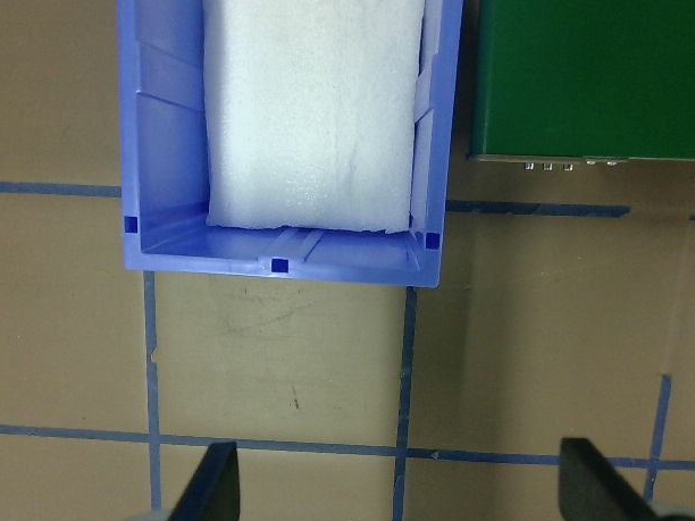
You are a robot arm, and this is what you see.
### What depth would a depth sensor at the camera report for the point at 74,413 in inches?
20.2 inches

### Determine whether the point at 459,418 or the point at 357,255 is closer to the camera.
The point at 357,255

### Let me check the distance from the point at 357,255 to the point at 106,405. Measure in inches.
12.4 inches

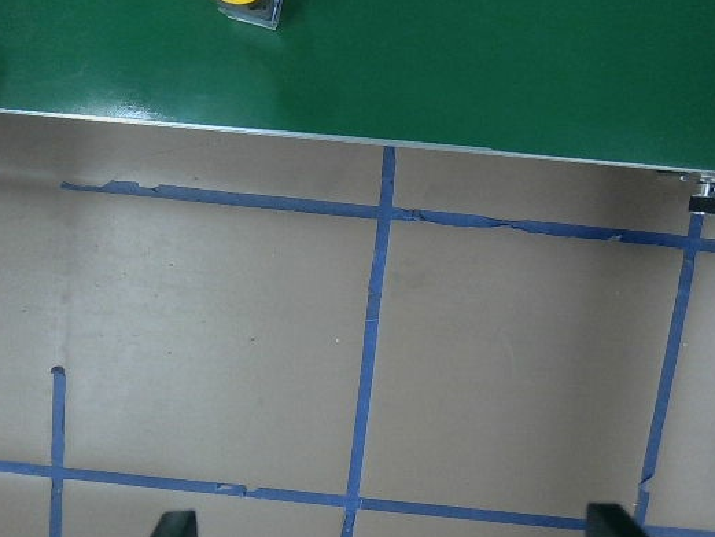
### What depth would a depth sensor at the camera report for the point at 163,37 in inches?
15.9 inches

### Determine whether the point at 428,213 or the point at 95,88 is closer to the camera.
The point at 95,88

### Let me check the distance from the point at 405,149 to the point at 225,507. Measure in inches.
12.8 inches

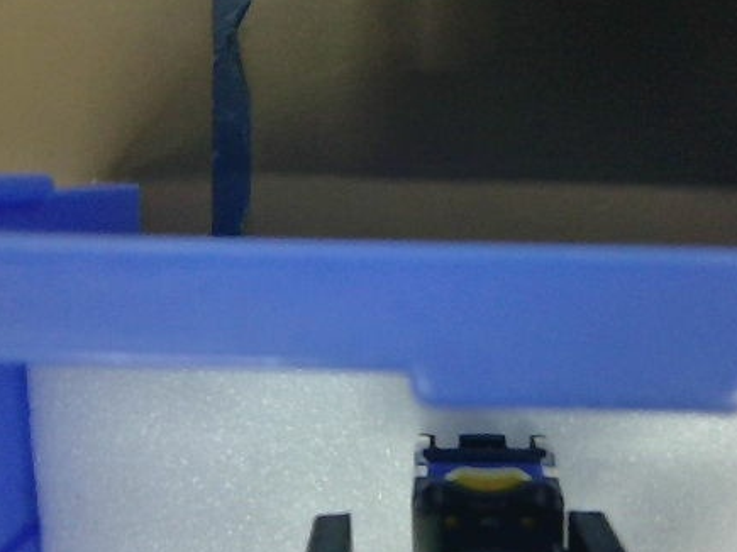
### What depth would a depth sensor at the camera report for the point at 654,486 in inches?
7.3 inches

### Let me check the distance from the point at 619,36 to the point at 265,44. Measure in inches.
3.5 inches

